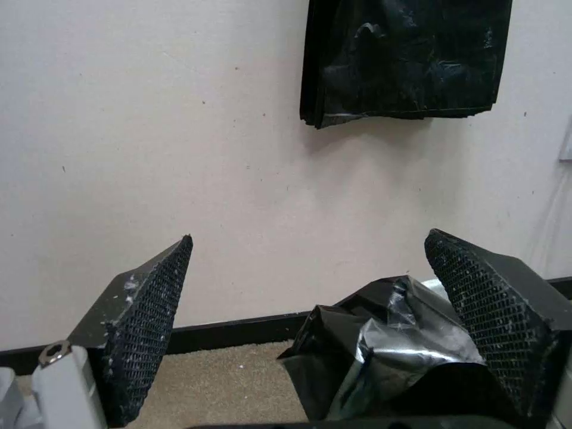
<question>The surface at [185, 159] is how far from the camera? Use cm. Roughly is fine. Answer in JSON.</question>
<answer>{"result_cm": 55}</answer>
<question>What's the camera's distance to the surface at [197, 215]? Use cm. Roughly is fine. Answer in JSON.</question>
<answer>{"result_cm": 59}</answer>
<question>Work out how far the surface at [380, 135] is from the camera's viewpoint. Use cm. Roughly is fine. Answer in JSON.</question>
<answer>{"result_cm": 58}</answer>
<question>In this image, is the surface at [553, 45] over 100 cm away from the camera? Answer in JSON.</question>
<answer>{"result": false}</answer>
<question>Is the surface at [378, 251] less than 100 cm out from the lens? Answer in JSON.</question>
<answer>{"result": true}</answer>
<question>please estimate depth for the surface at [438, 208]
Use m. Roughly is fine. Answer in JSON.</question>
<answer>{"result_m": 0.64}</answer>
